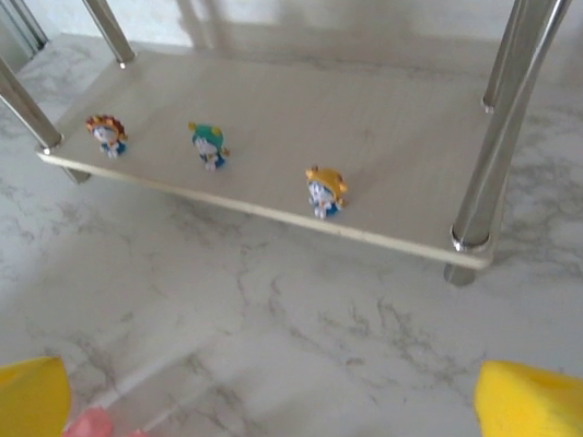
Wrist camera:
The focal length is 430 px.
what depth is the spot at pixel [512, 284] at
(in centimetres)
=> 38.8 cm
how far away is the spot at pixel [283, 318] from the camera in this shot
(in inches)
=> 15.7 in
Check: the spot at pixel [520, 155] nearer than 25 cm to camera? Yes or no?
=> no
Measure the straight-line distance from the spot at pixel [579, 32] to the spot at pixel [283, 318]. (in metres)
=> 0.428 m
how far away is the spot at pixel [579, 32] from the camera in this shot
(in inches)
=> 18.3 in
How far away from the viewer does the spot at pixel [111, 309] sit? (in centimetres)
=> 42.8 cm
